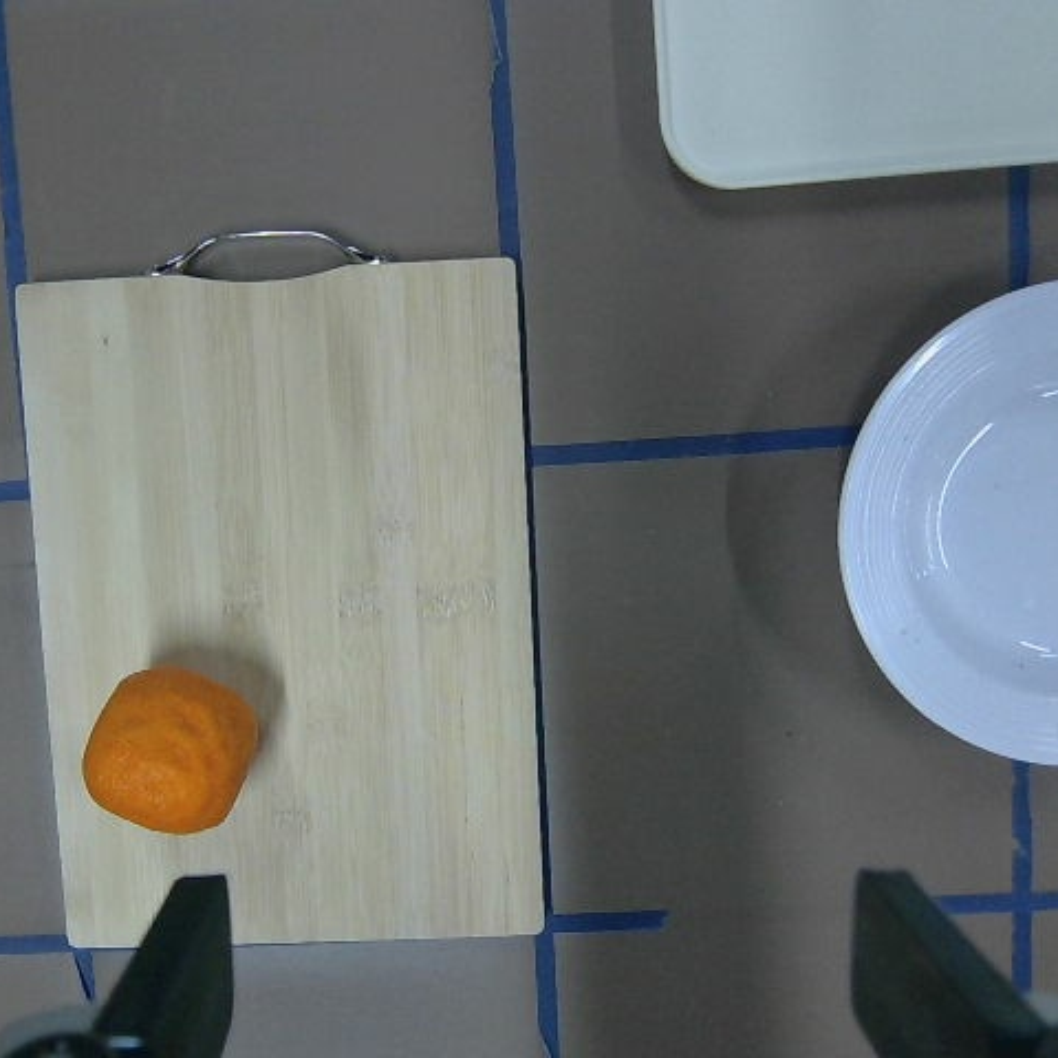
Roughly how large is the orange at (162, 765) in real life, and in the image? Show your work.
Actual size ≈ 6.8 cm
Edges: (136, 824), (203, 678)
Apparent size = √((203 − 136)² + (824 − 678)²) = 161 px
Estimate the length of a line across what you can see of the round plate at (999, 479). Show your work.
Actual size ≈ 20.8 cm
Edges: (996, 300), (996, 750)
Apparent size = 750 − 300 = 450 px
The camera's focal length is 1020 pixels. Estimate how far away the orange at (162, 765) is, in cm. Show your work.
Distance = focal length × actual size / apparent size = 1020 × 6.8 / 161 = 43.1 cm
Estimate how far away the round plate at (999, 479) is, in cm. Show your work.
Distance = focal length × actual size / apparent size = 1020 × 20.8 / 450 = 47.1 cm
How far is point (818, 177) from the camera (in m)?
0.48
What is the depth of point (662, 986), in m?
0.53
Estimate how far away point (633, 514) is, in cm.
50.4
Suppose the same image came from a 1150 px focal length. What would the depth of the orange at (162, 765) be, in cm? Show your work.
Distance = focal length × actual size / apparent size = 1150 × 6.8 / 161 = 48.6 cm
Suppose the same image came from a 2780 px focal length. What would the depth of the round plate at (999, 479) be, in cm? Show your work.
Distance = focal length × actual size / apparent size = 2780 × 20.8 / 450 = 128.5 cm
